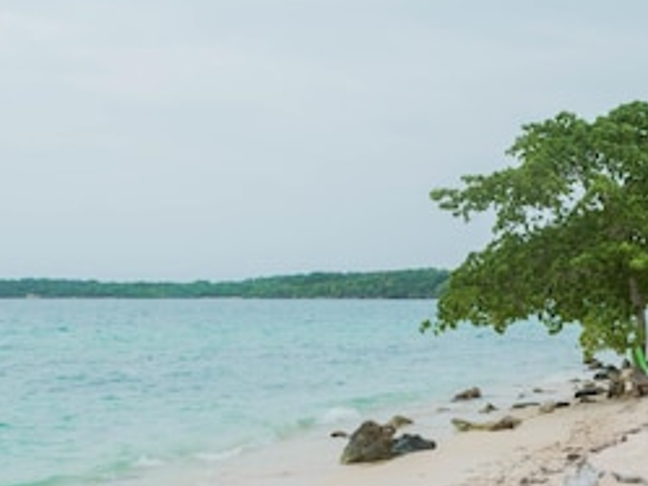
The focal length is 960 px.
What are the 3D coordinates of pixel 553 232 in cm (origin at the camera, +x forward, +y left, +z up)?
(2465, -604, 27)

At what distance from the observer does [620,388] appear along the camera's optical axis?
83.3 feet

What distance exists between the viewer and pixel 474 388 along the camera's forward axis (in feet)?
107

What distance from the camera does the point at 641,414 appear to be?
20086mm

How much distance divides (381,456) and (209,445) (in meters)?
6.76

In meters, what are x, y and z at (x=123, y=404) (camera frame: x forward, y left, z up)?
(34.61, 6.91, -5.72)

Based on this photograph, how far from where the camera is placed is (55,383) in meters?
43.3

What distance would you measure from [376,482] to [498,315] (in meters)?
9.11

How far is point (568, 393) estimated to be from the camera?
30164 millimetres

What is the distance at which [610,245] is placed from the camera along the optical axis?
23020mm

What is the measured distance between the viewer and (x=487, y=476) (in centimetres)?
1531

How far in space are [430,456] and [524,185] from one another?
8.33 metres

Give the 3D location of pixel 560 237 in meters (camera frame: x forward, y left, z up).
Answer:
(24.59, -6.24, 0.14)

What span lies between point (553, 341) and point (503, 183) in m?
45.5

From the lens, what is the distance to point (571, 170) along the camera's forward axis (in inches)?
971

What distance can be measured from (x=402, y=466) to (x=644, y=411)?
242 inches

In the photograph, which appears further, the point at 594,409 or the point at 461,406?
the point at 461,406

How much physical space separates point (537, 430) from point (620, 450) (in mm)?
6436

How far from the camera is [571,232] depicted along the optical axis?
80.3 feet
